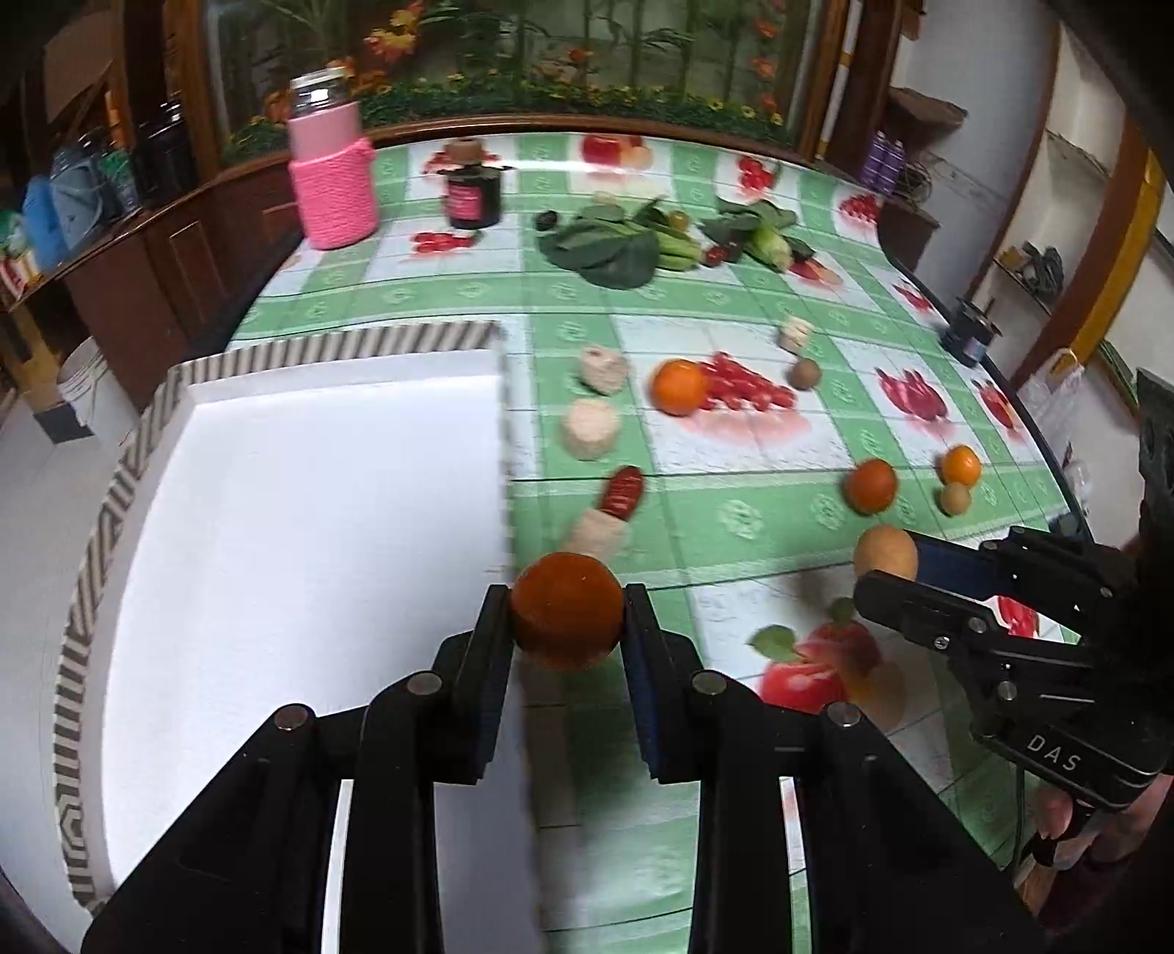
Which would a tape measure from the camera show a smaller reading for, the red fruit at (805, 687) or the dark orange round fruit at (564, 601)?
the dark orange round fruit

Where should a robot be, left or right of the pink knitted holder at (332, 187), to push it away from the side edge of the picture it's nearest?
left

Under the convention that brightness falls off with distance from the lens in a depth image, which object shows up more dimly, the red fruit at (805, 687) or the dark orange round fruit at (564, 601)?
the red fruit

